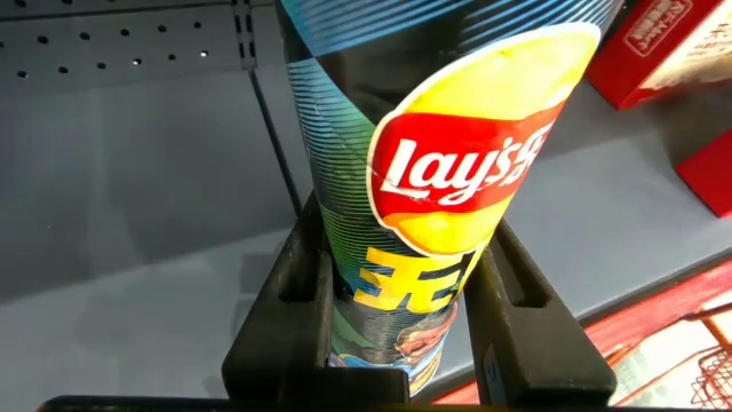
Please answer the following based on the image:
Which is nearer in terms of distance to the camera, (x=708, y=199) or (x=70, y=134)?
(x=70, y=134)

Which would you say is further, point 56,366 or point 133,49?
point 133,49

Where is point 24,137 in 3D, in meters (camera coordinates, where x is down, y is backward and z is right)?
(-0.050, -0.259, -0.228)

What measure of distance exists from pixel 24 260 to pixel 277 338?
229 millimetres

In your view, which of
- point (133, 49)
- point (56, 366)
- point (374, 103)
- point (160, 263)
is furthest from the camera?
point (133, 49)

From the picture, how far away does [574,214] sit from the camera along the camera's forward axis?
0.985 feet

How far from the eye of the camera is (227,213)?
0.842 ft

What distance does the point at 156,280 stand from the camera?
0.739 ft

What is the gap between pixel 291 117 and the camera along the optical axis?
1.010 feet

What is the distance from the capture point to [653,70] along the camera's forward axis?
33.2 centimetres

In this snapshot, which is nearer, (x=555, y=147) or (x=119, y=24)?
(x=119, y=24)

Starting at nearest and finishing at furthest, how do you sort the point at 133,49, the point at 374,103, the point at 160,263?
the point at 374,103
the point at 160,263
the point at 133,49

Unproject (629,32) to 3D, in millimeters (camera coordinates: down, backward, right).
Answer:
(-160, -342, 239)

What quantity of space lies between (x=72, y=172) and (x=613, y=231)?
0.39 metres

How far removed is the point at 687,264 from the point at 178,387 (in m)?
0.36

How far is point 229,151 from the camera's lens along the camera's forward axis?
0.930 feet

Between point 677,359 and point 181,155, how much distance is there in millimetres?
1467

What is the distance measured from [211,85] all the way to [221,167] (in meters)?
0.08

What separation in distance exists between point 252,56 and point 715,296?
1.381 ft

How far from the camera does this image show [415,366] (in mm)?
123

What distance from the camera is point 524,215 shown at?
29.0 cm

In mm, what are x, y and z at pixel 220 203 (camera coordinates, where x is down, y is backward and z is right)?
(-6, -260, -97)

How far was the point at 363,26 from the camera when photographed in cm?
4.5
